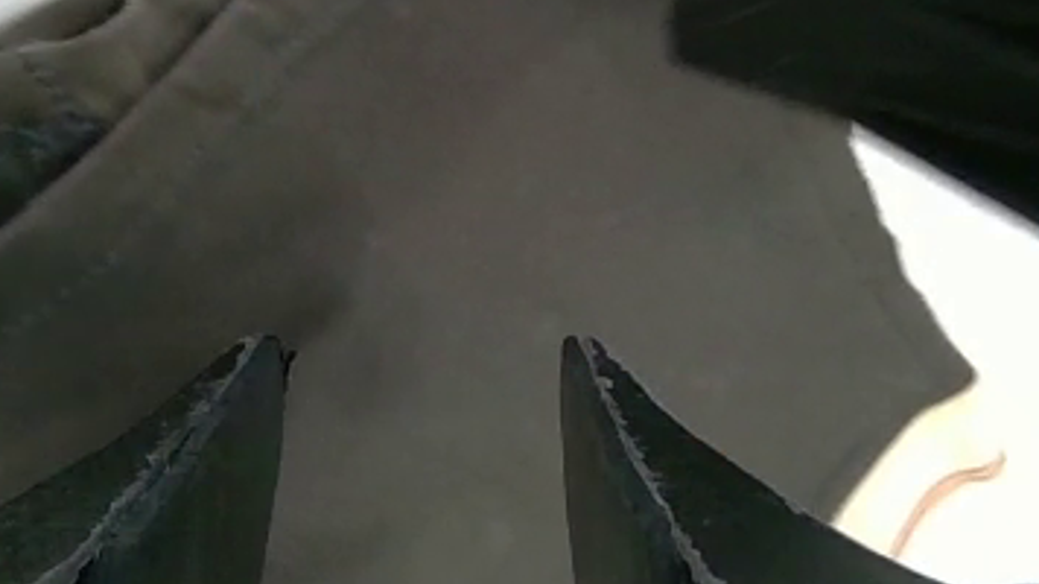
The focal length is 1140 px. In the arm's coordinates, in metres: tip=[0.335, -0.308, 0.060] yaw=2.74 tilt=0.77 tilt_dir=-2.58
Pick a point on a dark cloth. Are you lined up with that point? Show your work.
Dark cloth: pixel (369, 115)
Where the gripper would land if lowered straight down: (318, 273)
Error right in the image ≈ 0.009 m
Error up in the image ≈ 0.025 m
Image right, in the arm's axes = (cos(yaw), sin(yaw)) = (cos(2.74), sin(2.74)) = (-0.920, 0.391)
Image up, in the arm's axes = (-sin(yaw), cos(yaw)) = (-0.391, -0.920)
Move = error right * image right + error up * image up = 0.009 * (-0.920, 0.391) + 0.025 * (-0.391, -0.920) = (-0.018, -0.019) m
New position = tip + move = (0.335, -0.308) + (-0.018, -0.019) = (0.317, -0.327) m
Distance to move = sqrt((-0.018)^2 + (-0.019)^2) = 0.026 m
Lined up (within 0.02 m)? 0.026 >= 0.02, so no
